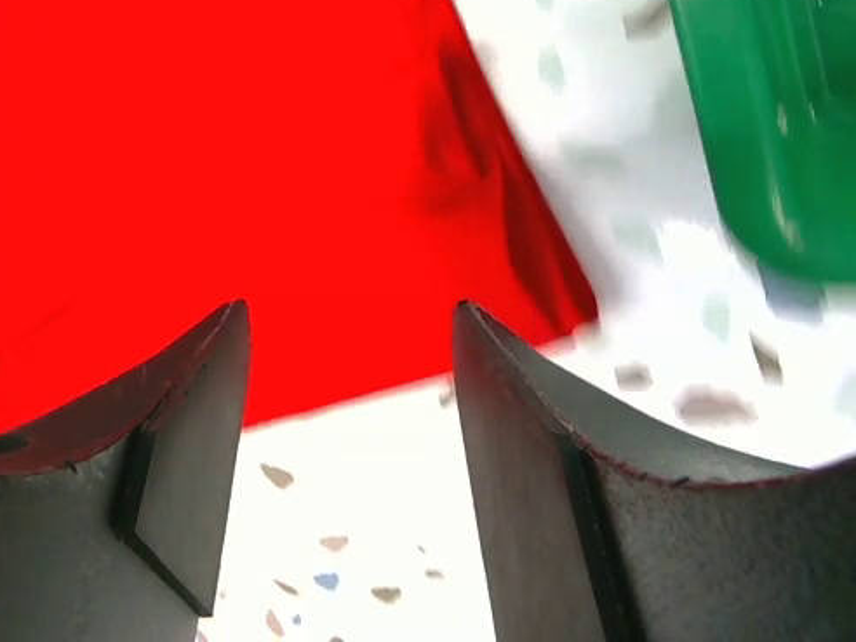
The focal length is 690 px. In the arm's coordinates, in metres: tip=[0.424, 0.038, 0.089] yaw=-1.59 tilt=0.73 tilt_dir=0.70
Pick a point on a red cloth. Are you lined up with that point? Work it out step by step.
Red cloth: at (129, 68)
Spot straight below the gripper: (473, 221)
Error right in the picture ~ -0.138 m
Error up in the picture ~ 0.038 m
Picture right, in the arm's axes = (cos(yaw), sin(yaw)) = (cos(-1.59), sin(-1.59)) = (-0.019, -1.000)
Picture up, in the arm's axes = (-sin(yaw), cos(yaw)) = (1.000, -0.019)
Move = error right * picture right + error up * picture up = -0.138 * (-0.019, -1.000) + 0.038 * (1.000, -0.019) = (0.041, 0.137) m
New position = tip + move = (0.424, 0.038) + (0.041, 0.137) = (0.465, 0.175) m
Distance to move = sqrt(0.041**2 + 0.137**2) = 0.143 m
Lined up (within 0.02 m)? 0.143 >= 0.02, so no
